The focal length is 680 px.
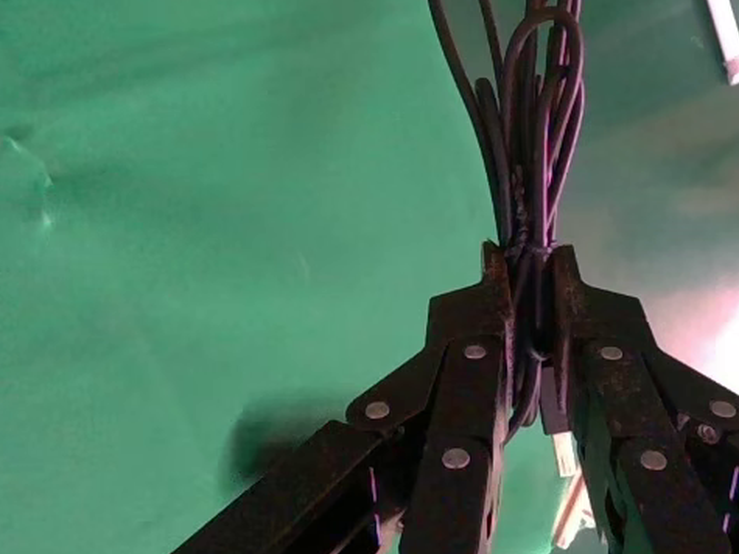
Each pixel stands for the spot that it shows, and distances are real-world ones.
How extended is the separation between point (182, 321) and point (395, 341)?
13.1 cm

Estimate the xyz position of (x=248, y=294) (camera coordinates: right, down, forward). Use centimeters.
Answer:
(-6.9, 1.0, 41.8)

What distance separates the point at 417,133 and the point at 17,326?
0.840ft

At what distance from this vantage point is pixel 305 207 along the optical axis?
1.412 feet

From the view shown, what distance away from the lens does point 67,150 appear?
1.266 feet

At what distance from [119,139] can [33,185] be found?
4.8 centimetres

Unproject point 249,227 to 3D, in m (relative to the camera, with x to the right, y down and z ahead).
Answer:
(-0.069, -0.029, 0.419)

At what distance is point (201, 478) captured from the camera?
40.8 cm

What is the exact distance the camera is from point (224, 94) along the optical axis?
1.360 feet

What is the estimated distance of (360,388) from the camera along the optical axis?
1.449 feet

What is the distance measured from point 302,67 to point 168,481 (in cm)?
25.5

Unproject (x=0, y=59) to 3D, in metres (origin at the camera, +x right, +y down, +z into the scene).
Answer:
(-0.185, -0.111, 0.376)

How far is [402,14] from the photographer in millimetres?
457

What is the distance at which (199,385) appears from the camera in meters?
0.41

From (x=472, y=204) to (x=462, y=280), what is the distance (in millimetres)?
55

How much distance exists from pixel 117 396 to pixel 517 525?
0.28 meters

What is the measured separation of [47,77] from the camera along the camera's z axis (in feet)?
1.26

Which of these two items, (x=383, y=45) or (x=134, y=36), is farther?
(x=383, y=45)

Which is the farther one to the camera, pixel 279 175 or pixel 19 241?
pixel 279 175

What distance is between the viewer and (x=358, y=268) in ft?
1.45
